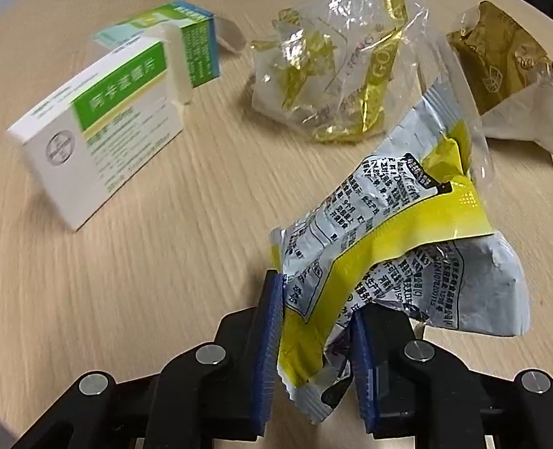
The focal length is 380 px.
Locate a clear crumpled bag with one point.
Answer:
(341, 75)

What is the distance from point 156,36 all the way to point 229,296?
5.40 inches

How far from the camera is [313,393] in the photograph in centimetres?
10.7

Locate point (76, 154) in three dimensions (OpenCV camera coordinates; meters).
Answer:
(-0.093, -0.030, 0.159)

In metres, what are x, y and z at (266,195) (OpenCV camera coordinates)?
(-0.005, -0.015, 0.195)

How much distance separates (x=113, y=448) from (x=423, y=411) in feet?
0.191

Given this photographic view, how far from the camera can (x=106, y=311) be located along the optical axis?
0.507 feet

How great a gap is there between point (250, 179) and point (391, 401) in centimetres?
15.0

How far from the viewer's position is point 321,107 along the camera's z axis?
20.2 centimetres

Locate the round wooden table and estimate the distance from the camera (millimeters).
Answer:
[67,281], 161 millimeters

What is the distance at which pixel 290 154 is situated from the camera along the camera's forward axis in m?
0.212

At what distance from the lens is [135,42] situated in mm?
174

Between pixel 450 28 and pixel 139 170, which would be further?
pixel 450 28

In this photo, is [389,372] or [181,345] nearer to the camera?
[389,372]

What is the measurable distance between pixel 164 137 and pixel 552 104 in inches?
9.25

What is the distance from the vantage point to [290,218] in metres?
0.186

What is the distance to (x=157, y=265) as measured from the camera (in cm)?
16.9

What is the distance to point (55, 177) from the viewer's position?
153mm

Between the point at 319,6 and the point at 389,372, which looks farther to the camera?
the point at 319,6
